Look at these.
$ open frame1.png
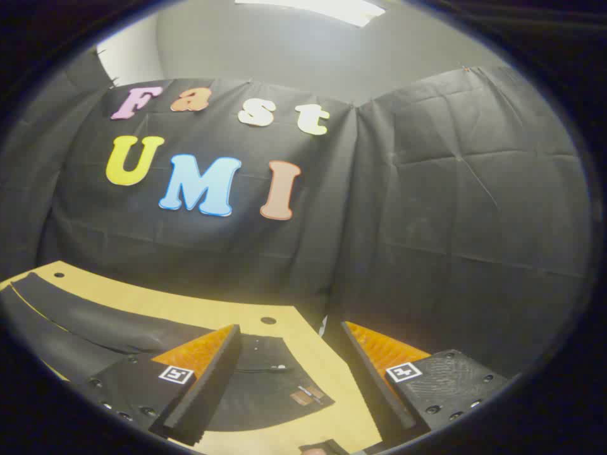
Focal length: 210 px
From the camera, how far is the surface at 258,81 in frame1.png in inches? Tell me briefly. I'd say 37 in.
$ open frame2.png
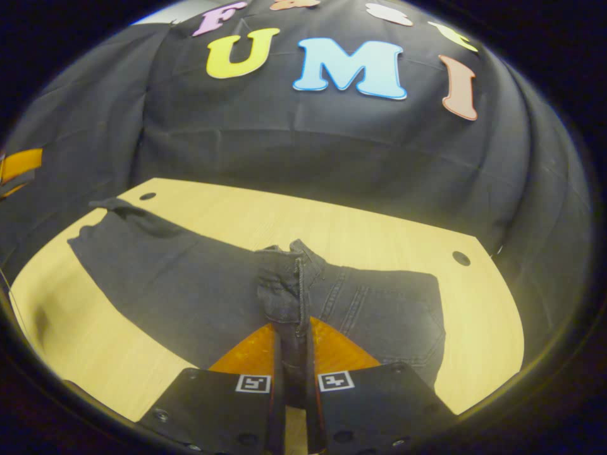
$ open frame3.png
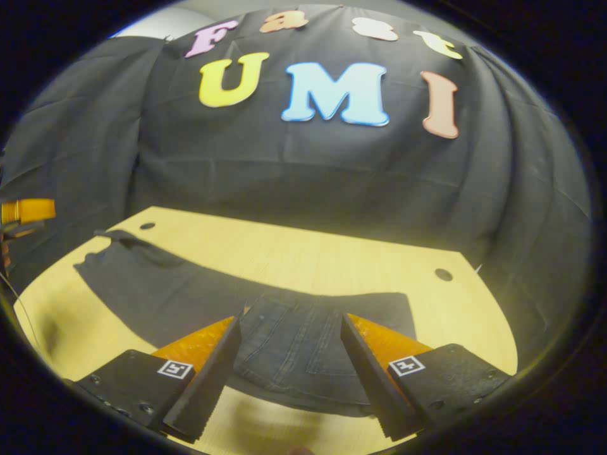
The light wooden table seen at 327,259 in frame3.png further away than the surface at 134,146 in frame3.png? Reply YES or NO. NO
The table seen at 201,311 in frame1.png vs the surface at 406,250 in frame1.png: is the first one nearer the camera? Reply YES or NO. YES
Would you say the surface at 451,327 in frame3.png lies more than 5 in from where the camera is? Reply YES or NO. YES
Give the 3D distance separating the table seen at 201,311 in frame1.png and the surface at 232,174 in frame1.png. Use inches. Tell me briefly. approx 27 in
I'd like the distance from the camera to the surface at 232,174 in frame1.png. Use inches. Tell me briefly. Around 35 in.
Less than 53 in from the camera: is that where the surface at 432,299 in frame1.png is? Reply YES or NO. YES
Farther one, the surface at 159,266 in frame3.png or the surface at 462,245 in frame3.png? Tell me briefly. The surface at 462,245 in frame3.png is further away.
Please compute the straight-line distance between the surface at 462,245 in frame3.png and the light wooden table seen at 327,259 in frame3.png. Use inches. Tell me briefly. The distance is about 24 in.
